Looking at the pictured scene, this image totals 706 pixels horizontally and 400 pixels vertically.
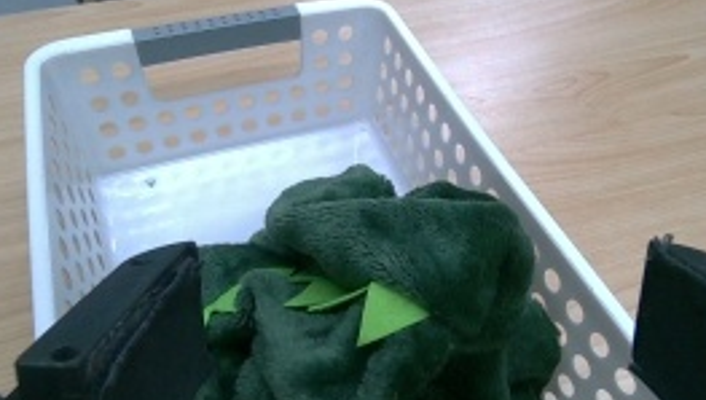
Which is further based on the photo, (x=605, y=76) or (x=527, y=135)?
(x=605, y=76)

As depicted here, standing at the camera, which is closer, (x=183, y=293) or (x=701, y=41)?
(x=183, y=293)

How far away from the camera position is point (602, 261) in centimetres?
29.2

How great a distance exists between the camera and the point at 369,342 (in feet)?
0.492

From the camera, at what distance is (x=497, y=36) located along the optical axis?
1.400 ft

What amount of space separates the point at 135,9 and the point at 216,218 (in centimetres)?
21.2

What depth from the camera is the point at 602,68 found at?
0.406 metres

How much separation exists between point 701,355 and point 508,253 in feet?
0.286

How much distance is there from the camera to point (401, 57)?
0.947ft

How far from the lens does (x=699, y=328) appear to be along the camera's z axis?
8.1cm

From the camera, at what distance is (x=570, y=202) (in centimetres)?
31.9

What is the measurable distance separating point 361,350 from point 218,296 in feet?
0.231

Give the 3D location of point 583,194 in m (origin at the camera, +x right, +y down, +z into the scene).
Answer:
(0.129, -0.003, 0.323)

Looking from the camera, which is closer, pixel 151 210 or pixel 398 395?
pixel 398 395

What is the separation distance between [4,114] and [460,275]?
308 millimetres

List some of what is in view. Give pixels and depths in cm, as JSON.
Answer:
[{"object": "white perforated basket", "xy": [197, 41], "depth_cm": 28.2}, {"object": "dark green plush cloth", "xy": [382, 363], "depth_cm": 14.8}]

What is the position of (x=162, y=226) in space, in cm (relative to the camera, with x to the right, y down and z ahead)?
(-9.5, 1.4, 29.0)

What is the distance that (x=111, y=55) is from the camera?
0.270 metres
